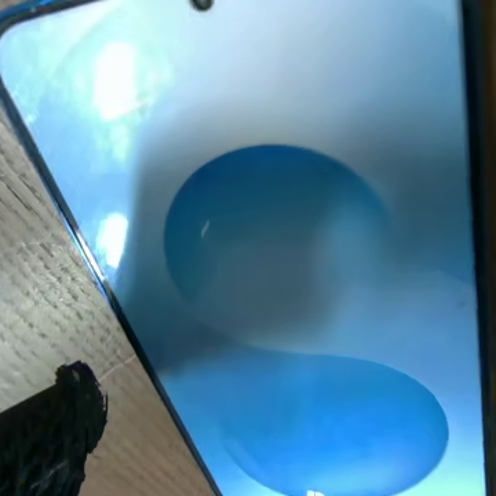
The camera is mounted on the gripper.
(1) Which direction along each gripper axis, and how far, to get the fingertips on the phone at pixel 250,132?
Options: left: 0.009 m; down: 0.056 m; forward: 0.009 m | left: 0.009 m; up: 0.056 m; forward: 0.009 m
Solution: left: 0.009 m; up: 0.056 m; forward: 0.009 m
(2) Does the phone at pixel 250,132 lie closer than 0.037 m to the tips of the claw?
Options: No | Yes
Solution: No
